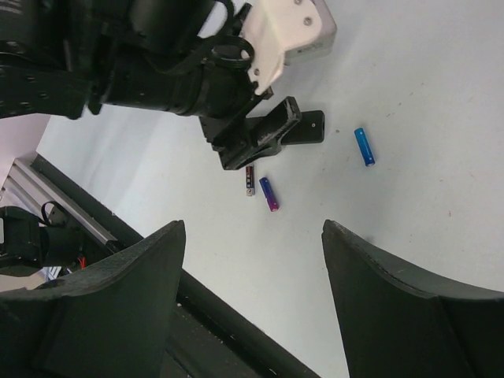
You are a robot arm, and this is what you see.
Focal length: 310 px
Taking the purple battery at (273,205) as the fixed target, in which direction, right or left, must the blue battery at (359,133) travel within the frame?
Left.

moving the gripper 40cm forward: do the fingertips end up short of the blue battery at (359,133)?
No.

